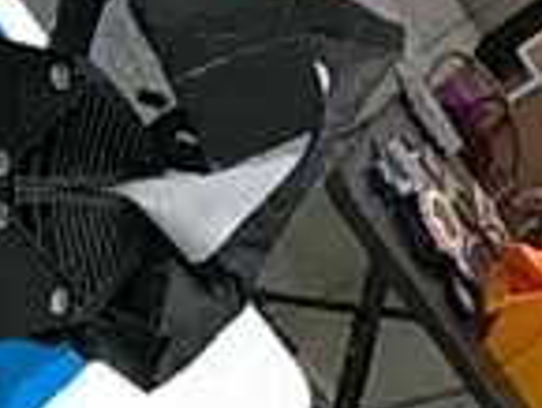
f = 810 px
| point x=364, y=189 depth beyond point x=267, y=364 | 0.5 m |
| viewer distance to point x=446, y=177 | 1.6 m |
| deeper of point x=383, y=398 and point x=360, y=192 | Point x=383, y=398 |
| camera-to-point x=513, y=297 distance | 1.3 m |
